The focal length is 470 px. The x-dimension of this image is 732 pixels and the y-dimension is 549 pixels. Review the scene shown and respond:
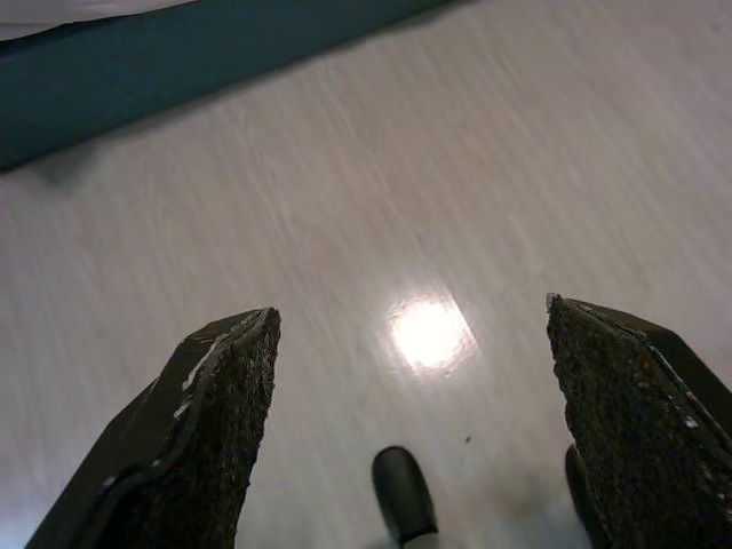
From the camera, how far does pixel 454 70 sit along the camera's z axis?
82.1 centimetres

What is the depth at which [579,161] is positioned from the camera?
77.6cm

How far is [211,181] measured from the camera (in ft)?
2.482

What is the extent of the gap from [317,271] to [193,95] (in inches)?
15.06

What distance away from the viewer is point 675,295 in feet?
2.300

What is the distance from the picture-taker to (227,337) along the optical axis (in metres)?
0.082

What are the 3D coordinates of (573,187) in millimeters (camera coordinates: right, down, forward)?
(338, -141, 760)

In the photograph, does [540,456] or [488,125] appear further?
[488,125]

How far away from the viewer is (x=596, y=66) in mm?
838

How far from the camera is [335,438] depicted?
2.114 ft

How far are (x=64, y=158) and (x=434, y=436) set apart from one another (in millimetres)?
746

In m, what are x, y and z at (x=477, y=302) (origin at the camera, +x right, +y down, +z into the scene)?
(0.165, 0.044, 0.698)

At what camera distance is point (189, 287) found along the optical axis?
70.3cm

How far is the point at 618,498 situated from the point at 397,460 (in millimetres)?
601

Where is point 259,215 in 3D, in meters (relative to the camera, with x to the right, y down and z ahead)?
(-0.170, -0.091, 0.736)

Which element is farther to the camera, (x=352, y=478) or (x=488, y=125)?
(x=488, y=125)

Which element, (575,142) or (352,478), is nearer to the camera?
(352,478)

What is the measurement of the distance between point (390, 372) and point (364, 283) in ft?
0.452

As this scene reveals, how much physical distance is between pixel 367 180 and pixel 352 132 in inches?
3.66

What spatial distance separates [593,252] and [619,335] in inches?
28.18

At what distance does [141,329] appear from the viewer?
685mm
